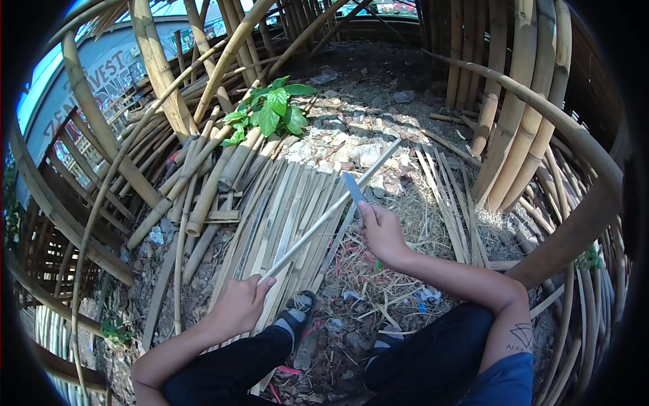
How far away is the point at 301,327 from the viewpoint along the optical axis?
582 mm

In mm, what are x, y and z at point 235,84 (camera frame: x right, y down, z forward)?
(-773, -1113, 1520)

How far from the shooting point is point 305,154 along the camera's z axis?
115.5 cm

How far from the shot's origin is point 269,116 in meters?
1.034

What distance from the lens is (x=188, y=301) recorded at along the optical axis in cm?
73.0

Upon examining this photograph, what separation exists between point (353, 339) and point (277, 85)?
1.233 metres

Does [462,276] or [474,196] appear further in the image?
[474,196]

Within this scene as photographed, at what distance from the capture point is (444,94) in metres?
1.273

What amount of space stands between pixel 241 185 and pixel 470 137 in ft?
4.502

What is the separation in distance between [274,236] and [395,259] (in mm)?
565

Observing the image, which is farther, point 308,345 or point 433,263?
point 308,345

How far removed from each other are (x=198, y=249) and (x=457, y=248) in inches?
41.71

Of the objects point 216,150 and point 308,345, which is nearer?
point 308,345

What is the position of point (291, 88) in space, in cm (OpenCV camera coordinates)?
(-17.1, -67.8, 103.9)

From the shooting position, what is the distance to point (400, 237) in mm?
321

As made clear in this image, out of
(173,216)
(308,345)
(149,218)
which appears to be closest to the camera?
(308,345)

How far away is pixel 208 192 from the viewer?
2.765ft

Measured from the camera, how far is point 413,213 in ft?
2.650

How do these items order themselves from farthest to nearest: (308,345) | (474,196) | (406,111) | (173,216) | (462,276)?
(406,111), (173,216), (474,196), (308,345), (462,276)

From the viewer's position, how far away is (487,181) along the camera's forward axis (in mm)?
652

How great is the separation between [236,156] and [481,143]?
4.543ft

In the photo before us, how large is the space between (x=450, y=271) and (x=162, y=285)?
1134 mm

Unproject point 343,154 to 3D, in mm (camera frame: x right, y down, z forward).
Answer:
(123, -288, 1095)
